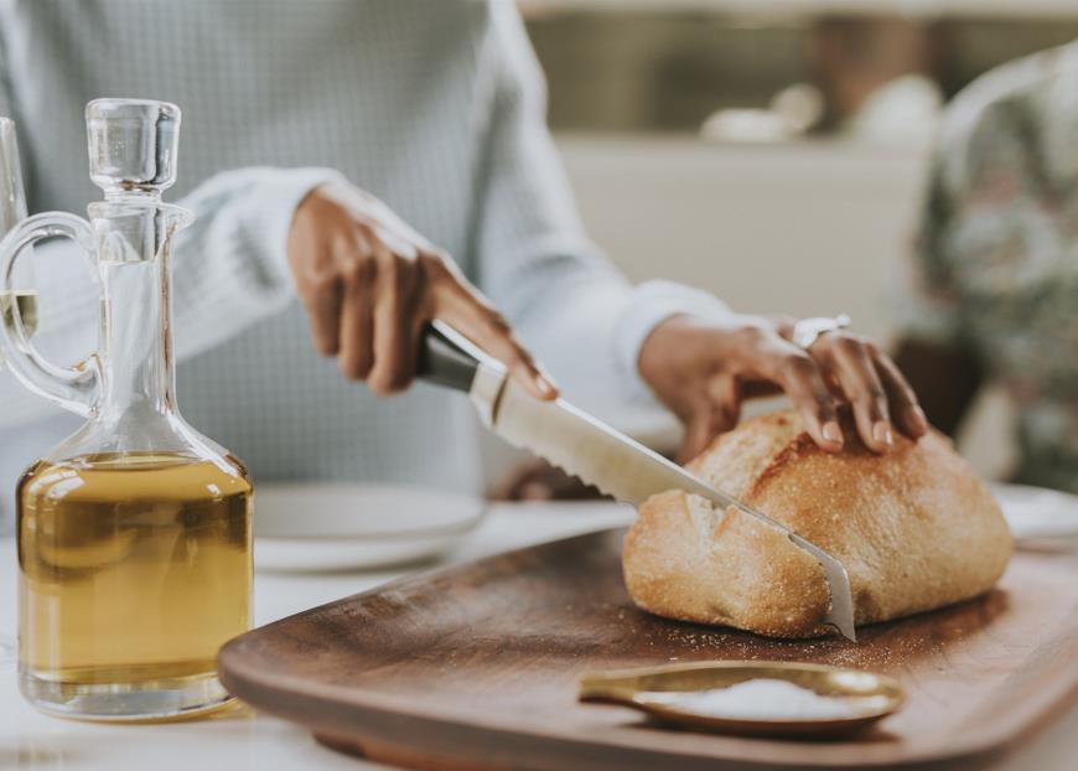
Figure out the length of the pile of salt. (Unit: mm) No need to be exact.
That's around 93 mm.
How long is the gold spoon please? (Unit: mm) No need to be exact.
Approximately 129 mm.
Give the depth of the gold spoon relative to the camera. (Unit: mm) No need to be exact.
The depth is 807 mm.
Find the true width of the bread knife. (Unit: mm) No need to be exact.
29 mm wide.
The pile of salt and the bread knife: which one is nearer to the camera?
The pile of salt, by the look of it.
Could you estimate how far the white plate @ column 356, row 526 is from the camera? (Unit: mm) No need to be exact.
I'd estimate 1185 mm.
